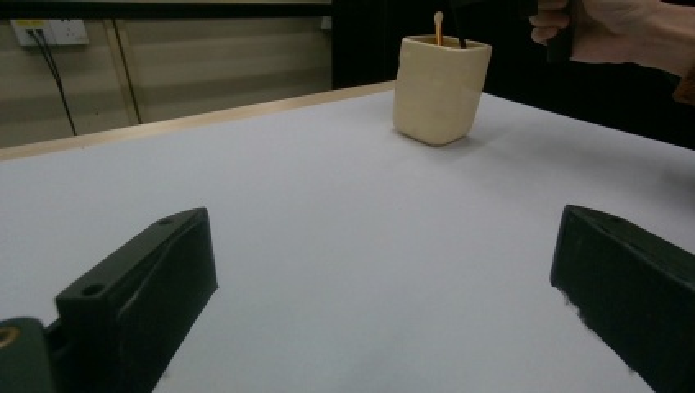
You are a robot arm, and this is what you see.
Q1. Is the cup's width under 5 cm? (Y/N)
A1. N

